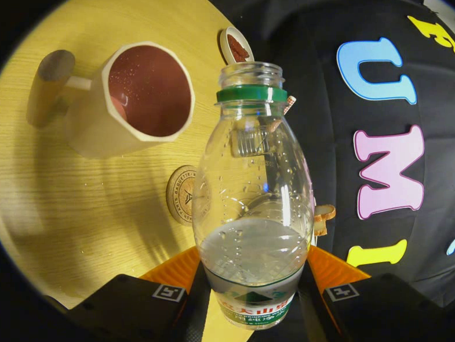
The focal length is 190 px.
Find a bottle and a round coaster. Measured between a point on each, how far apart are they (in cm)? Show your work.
Bottle: pixel (253, 192), depth ≈ 7.9 cm
Round coaster: pixel (181, 194), depth ≈ 24.1 cm
Offset in the image plane ≈ 10.6 cm
Depth offset = 24.1 − 7.9 = 16.2 cm
Straight-line distance = √(offset in the image plane² + depth offset²) = √(10.6² + 16.2²) = 19.4 cm
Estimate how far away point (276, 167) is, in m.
0.081
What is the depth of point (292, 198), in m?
0.083
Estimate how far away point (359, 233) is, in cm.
59.3
